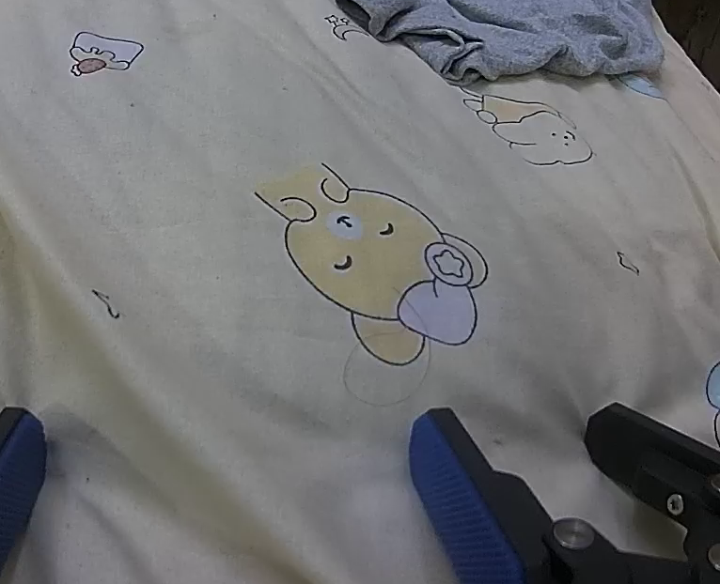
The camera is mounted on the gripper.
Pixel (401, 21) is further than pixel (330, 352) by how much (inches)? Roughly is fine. 4
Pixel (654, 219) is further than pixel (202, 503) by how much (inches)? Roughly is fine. 4
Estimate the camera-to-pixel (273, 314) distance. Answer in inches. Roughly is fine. 6
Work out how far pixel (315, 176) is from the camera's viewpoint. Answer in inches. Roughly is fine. 7
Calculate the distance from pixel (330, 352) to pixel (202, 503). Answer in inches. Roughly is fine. 2
